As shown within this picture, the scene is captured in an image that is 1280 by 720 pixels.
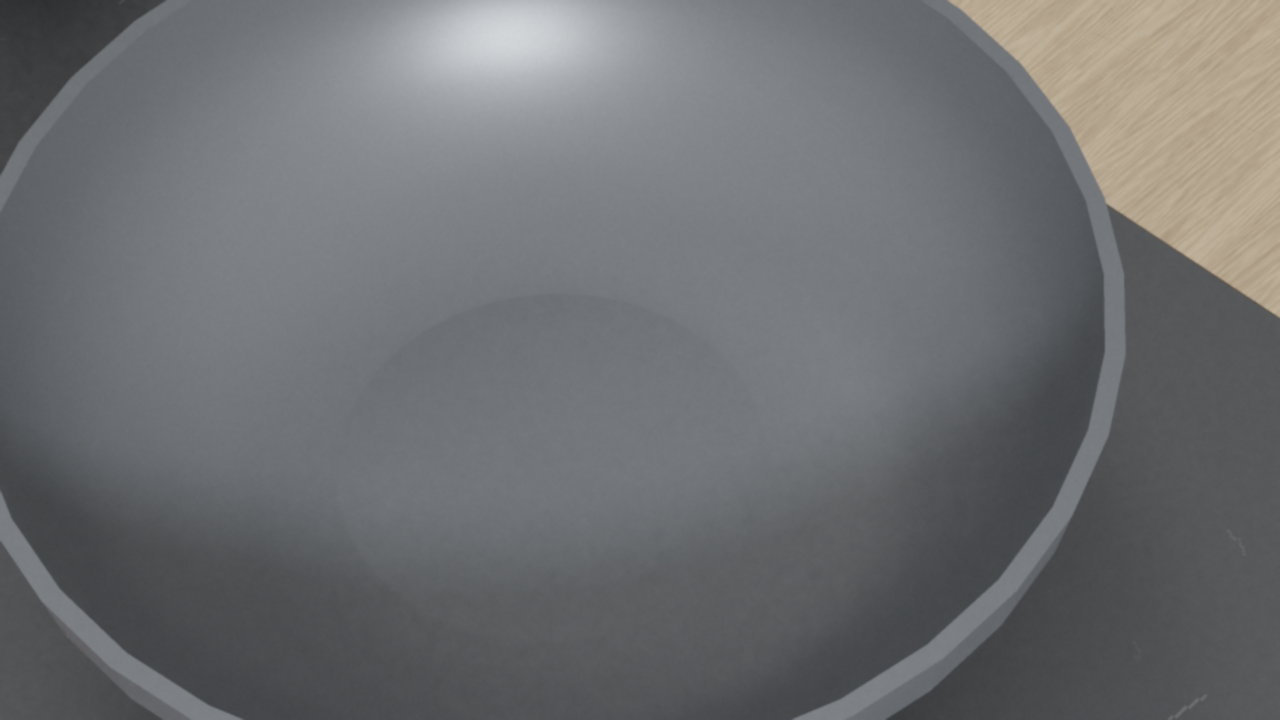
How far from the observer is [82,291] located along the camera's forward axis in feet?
1.486

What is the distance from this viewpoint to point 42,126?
0.446 m

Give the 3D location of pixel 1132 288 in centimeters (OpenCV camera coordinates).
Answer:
(8.5, -1.2, 48.4)

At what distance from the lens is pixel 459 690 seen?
0.431 metres

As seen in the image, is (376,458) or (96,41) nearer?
(376,458)

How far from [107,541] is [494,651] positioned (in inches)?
2.43

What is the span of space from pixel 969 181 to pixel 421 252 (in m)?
0.096

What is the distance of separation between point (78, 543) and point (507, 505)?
0.070m

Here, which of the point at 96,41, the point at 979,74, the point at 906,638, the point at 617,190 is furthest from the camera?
the point at 96,41

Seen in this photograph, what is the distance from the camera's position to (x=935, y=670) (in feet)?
1.256

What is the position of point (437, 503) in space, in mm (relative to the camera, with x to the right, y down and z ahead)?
(-33, 23, 454)

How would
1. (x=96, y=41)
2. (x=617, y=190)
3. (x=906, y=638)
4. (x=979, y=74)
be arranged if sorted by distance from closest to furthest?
(x=906, y=638), (x=979, y=74), (x=617, y=190), (x=96, y=41)

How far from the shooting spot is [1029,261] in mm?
448

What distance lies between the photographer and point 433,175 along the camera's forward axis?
0.488m

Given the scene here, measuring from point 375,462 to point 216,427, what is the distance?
27 mm

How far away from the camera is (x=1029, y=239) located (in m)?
0.448

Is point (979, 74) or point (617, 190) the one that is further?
point (617, 190)

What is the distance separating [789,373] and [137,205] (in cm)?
11.2

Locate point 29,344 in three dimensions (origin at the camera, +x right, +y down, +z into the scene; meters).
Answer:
(-0.095, -0.002, 0.439)

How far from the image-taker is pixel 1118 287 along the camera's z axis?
0.420m

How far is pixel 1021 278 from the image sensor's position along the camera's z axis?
44.9 cm

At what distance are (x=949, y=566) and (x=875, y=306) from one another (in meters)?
0.058
